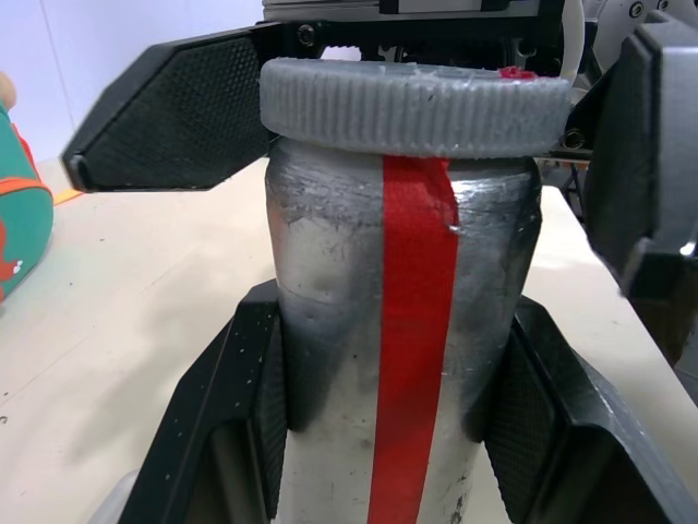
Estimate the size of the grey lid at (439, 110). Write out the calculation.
Real span ~ 4.4 cm
Endpoints: (261, 102), (566, 117)
Apparent span = sqrt((566 - 261)**2 + (117 - 102)**2) = 305 px
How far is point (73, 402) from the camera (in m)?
0.239
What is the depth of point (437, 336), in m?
0.063
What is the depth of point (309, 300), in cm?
6.7
